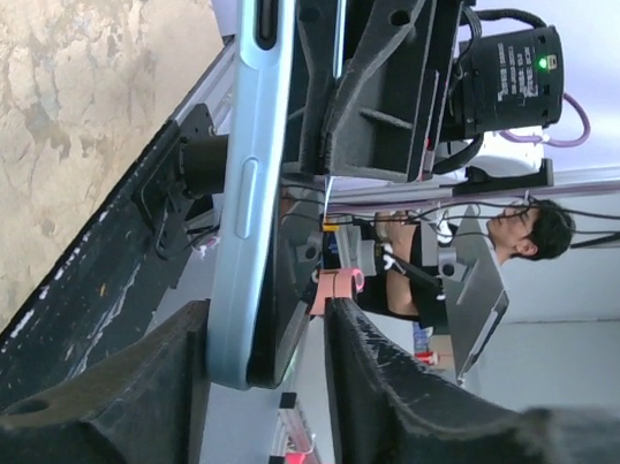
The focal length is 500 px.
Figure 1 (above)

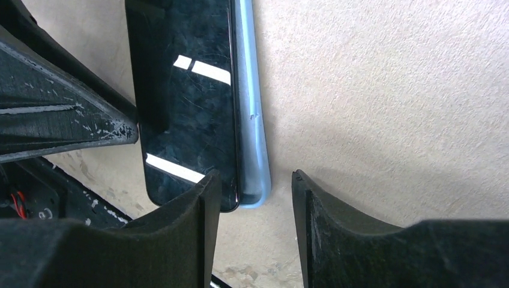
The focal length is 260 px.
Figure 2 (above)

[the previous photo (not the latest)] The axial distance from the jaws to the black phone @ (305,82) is 65 millimetres.
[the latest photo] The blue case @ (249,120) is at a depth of 158 millimetres.
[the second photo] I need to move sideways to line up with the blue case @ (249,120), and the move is 4 millimetres to the left.
